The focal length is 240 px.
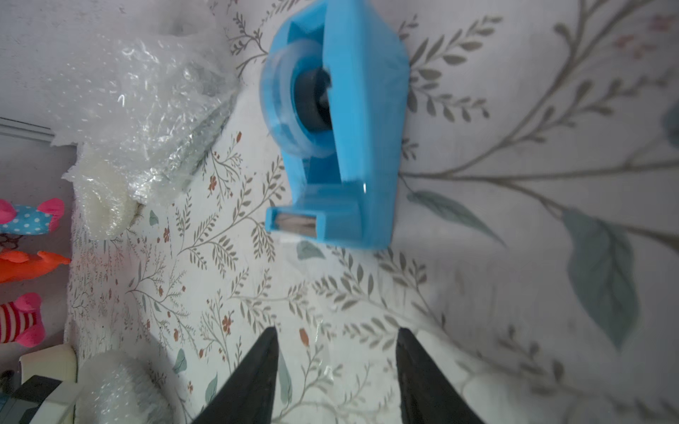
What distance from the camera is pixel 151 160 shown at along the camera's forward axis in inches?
7.84

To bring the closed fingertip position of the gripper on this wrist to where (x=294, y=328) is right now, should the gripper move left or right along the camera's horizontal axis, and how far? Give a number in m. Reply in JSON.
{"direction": "left", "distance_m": 0.028}

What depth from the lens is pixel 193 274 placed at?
23.0 centimetres

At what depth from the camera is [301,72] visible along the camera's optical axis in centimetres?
9.4

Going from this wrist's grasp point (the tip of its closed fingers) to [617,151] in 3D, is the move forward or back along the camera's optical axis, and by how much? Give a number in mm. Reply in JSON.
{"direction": "back", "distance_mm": 21}

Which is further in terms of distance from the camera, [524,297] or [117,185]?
[117,185]

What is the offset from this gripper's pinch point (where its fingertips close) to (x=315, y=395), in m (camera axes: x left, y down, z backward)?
(0.013, 0.051, -0.042)

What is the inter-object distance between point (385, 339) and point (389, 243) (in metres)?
0.043

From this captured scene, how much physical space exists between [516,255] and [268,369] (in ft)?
0.311

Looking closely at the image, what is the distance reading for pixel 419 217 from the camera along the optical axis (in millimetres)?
108

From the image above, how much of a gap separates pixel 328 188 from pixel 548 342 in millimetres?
97

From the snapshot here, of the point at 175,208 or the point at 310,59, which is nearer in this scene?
the point at 310,59

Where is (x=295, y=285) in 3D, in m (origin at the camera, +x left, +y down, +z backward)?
(0.027, 0.046, -0.151)

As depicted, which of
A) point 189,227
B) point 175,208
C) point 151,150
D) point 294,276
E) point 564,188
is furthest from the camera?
point 175,208

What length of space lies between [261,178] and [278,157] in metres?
0.022

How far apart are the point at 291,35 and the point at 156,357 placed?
340mm

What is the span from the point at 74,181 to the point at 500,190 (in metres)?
0.411

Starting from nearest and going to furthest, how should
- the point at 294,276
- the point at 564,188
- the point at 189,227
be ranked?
the point at 564,188 < the point at 294,276 < the point at 189,227

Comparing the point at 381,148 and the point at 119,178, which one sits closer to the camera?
the point at 381,148

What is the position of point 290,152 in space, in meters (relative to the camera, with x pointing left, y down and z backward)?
(0.020, -0.023, -0.104)

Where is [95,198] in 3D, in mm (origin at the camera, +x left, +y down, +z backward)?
(314, -11, -307)

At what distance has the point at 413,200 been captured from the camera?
0.111 m

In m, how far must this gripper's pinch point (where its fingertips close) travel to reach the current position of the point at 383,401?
0.046

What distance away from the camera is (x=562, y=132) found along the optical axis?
0.269ft

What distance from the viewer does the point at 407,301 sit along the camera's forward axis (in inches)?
4.33

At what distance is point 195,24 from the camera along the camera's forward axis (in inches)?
7.43

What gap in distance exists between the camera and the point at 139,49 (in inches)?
5.88
